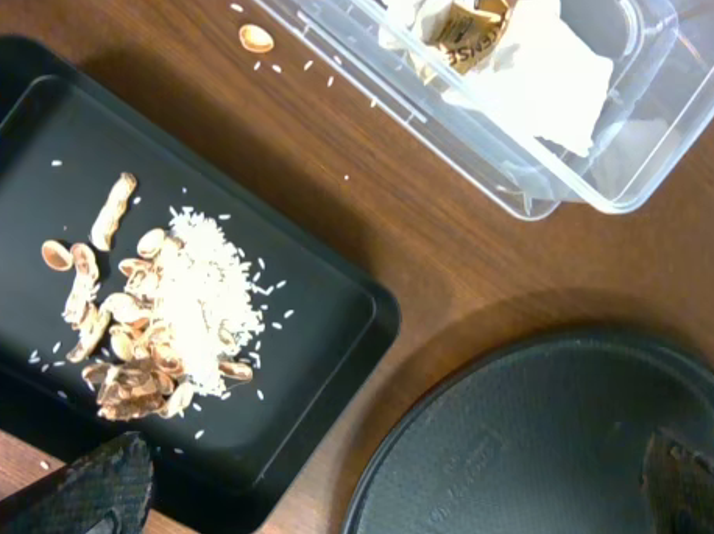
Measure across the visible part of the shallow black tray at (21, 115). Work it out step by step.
Physical span ≈ 18.8 cm
Opposite edges: (11, 434), (205, 162)
Span in pixels = √((205 - 11)² + (434 - 162)²) = 334 px
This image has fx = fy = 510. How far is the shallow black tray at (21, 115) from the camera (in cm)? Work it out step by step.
Depth = focal length × physical span / span in pixels = 510 × 18.8 / 334 = 28.7 cm
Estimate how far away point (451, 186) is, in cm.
35.2
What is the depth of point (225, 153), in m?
0.321
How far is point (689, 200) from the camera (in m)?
0.393
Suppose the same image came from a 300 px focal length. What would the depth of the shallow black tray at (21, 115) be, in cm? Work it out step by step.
Depth = focal length × physical span / span in pixels = 300 × 18.8 / 334 = 16.9 cm
